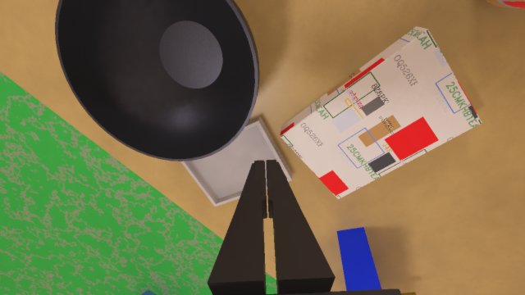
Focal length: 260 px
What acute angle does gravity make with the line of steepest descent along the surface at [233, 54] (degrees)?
50

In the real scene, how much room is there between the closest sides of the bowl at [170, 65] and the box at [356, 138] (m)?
0.049

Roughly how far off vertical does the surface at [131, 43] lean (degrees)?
46

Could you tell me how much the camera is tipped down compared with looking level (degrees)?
60

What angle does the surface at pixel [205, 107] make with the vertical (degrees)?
47

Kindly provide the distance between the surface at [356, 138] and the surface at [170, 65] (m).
0.202

